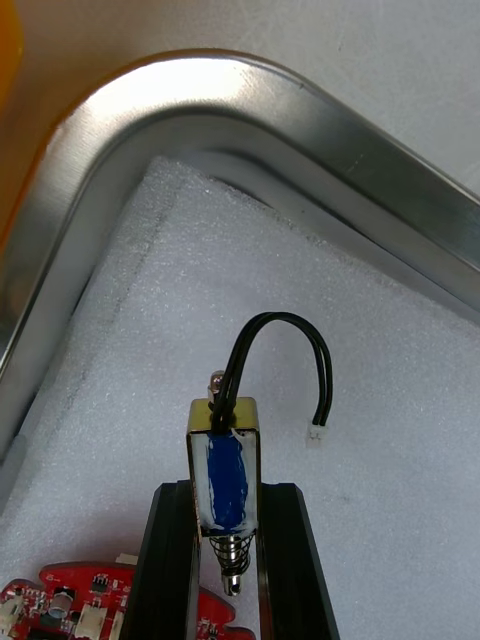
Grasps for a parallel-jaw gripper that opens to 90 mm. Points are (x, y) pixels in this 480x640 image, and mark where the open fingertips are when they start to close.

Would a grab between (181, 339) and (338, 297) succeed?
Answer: Yes

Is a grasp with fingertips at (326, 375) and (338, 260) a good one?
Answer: No

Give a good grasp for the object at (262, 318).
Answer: [[257, 387], [268, 244]]

